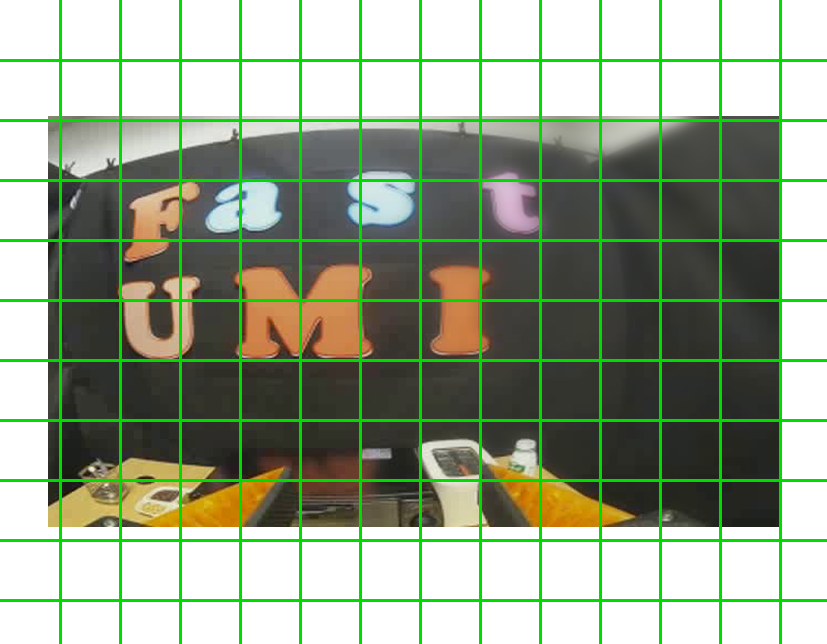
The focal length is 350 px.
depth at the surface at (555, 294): 1011mm
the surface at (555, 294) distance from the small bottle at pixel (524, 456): 606mm
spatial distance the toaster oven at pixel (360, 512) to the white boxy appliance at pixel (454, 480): 195mm
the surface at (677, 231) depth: 827mm
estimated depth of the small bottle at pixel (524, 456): 594mm
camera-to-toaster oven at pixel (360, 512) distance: 458mm
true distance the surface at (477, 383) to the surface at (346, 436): 403mm
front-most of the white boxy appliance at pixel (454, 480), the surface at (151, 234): The white boxy appliance at pixel (454, 480)
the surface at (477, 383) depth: 973mm
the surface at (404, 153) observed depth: 1029mm
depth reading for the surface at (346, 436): 919mm
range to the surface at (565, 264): 1027mm
